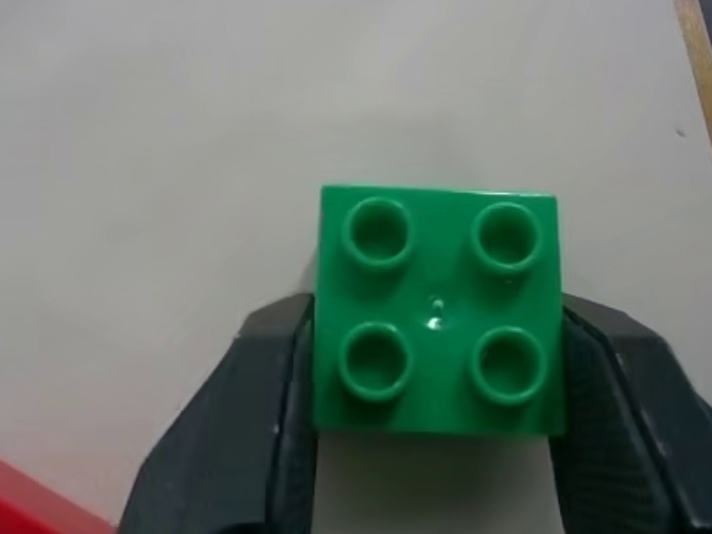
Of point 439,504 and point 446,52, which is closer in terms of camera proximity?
point 439,504

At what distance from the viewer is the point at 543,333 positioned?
0.088 meters

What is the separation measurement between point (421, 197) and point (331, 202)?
0.013 metres

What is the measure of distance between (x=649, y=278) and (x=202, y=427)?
0.070 meters

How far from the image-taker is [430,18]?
124mm

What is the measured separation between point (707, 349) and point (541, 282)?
0.033 m

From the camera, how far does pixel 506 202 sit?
0.299 ft

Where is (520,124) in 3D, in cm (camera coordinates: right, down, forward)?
(2.7, -2.3, 11.4)

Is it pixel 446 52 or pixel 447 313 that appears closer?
pixel 447 313

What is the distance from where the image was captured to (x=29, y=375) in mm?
113

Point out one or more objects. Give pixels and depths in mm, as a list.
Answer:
- green block (437, 308): 90 mm

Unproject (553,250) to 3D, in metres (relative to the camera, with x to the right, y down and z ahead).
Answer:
(0.026, -0.002, 0.091)

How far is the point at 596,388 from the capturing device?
7.5 centimetres

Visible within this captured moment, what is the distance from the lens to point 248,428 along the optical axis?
0.228 feet

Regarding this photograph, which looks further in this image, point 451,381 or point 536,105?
point 536,105

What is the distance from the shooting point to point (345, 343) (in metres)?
0.087

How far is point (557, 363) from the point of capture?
0.087 metres

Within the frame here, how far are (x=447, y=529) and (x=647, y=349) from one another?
0.120ft
